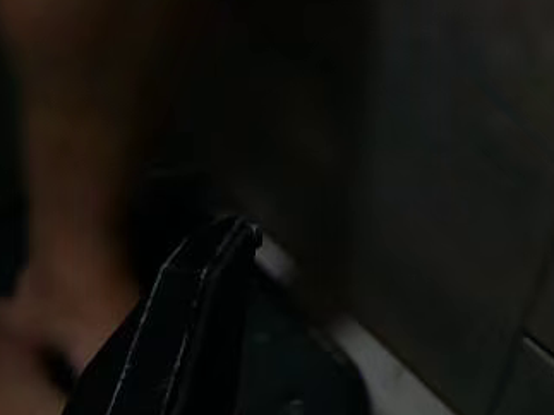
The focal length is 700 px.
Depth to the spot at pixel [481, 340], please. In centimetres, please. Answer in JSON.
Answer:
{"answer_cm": 61.5}
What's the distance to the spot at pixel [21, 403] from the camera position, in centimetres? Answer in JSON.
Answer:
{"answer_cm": 39.7}
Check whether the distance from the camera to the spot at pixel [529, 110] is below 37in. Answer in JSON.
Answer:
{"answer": true}
